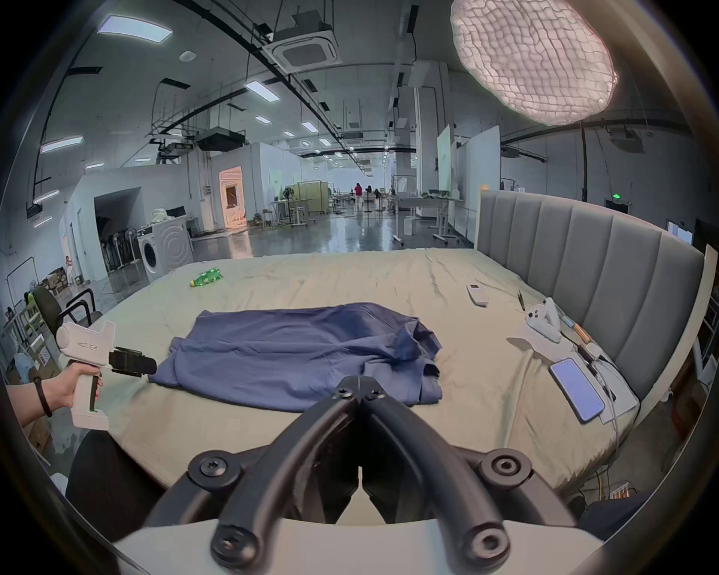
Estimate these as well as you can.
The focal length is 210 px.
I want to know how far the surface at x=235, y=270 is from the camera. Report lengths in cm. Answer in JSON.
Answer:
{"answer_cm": 98.2}
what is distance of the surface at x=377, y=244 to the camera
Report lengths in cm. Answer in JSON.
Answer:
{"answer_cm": 338.6}
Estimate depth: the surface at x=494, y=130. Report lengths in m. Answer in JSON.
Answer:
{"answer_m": 1.862}
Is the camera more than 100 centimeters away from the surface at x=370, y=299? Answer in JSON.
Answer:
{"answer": false}
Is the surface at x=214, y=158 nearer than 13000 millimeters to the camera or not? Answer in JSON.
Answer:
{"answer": true}
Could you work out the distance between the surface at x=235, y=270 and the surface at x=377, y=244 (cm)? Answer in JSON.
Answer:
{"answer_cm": 264.9}
